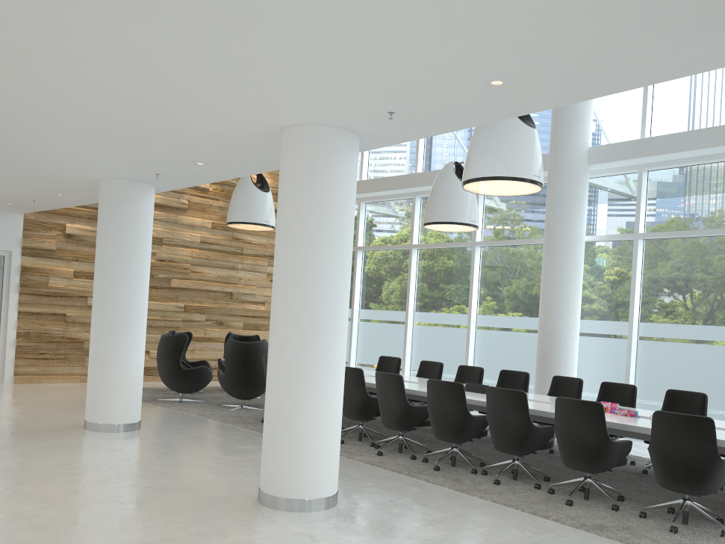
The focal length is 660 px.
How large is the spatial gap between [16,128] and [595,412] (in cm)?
582

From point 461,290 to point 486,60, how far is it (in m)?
9.42

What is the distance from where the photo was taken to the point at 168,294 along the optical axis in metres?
14.0

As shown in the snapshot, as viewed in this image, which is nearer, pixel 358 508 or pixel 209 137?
pixel 358 508

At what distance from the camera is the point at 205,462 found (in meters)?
6.66

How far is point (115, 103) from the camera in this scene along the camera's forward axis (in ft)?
17.1

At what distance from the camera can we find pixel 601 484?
19.8 feet

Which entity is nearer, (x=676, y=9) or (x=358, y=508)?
(x=676, y=9)

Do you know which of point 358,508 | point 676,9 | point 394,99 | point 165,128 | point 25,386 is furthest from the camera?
point 25,386

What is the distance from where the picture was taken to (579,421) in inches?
231

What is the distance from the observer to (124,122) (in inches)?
226

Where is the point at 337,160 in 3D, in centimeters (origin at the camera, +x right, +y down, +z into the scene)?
(-20, -89, 541)

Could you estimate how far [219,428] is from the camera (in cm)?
869

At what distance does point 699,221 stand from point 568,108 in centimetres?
268

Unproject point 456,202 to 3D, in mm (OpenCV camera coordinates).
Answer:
(1425, -1050, 10119)

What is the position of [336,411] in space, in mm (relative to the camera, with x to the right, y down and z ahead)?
(-215, 1144, 5375)

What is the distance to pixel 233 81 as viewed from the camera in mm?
4549

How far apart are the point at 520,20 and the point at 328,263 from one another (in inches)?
98.9

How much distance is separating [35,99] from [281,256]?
223 centimetres

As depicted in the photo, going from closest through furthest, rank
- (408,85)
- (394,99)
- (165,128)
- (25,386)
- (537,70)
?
(537,70) < (408,85) < (394,99) < (165,128) < (25,386)

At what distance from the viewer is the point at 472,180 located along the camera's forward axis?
7.08 meters

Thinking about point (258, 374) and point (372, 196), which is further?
point (372, 196)

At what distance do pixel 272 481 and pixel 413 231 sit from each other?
9.23m
